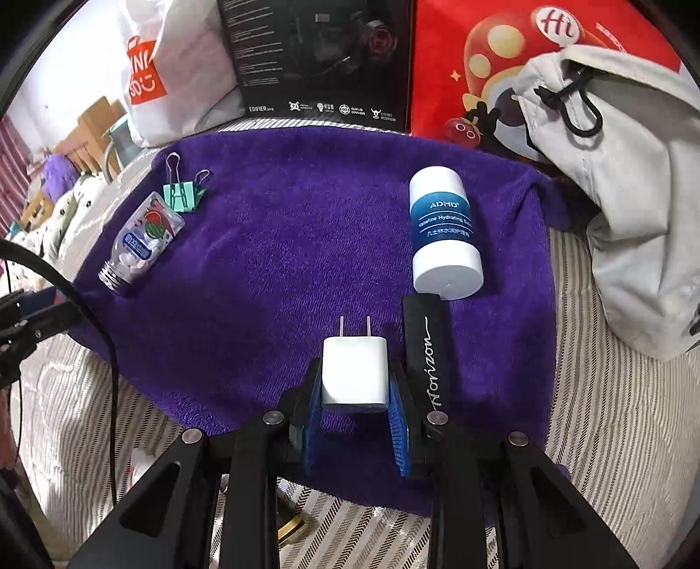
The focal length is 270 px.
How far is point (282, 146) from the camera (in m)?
0.19
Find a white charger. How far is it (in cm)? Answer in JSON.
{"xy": [355, 362], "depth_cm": 10.7}
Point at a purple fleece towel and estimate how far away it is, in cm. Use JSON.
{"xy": [297, 236], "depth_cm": 16.9}
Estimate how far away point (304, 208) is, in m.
0.18
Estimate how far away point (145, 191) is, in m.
0.18
